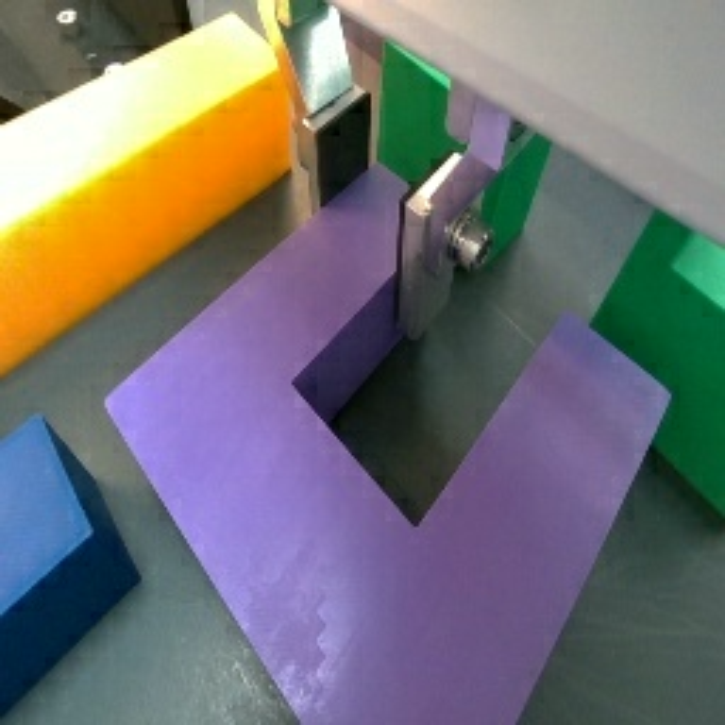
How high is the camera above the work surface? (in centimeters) 13 cm
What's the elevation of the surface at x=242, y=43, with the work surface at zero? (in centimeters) 4 cm
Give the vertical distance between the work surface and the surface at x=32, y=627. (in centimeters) 2 cm
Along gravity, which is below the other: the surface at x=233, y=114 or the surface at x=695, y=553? the surface at x=695, y=553
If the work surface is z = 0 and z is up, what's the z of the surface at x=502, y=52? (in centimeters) 9 cm
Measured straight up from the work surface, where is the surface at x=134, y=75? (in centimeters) 4 cm
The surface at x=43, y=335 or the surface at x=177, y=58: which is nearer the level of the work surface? the surface at x=43, y=335
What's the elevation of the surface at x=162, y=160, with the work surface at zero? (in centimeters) 3 cm
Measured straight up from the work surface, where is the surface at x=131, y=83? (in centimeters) 4 cm
